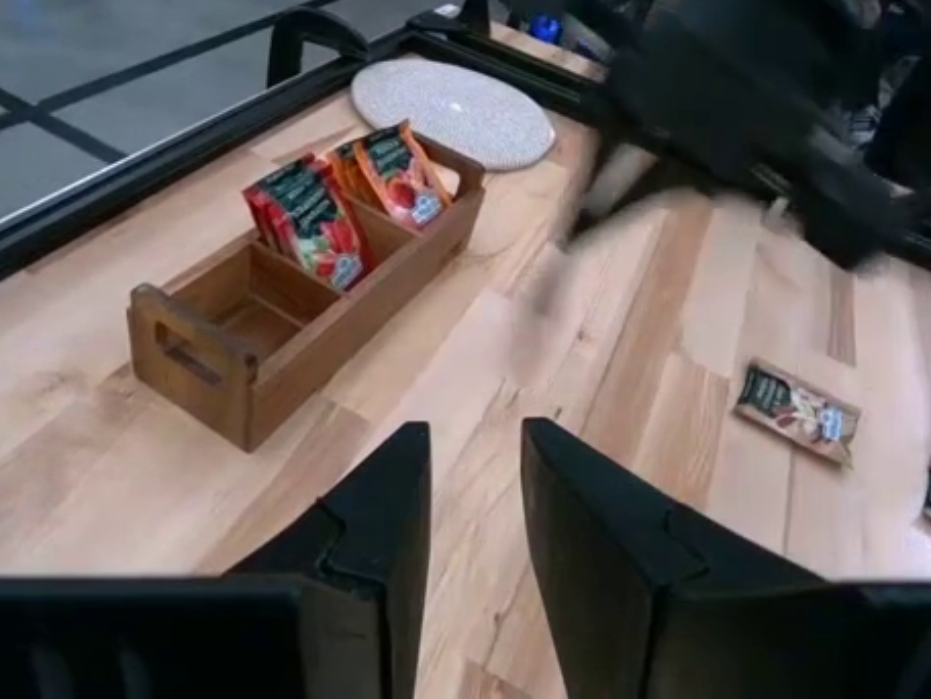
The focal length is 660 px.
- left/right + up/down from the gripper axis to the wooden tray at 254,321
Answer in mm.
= left by 106, down by 65
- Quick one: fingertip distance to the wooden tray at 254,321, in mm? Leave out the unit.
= 291
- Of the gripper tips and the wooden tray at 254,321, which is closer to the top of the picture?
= the wooden tray at 254,321
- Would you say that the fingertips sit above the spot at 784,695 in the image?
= yes
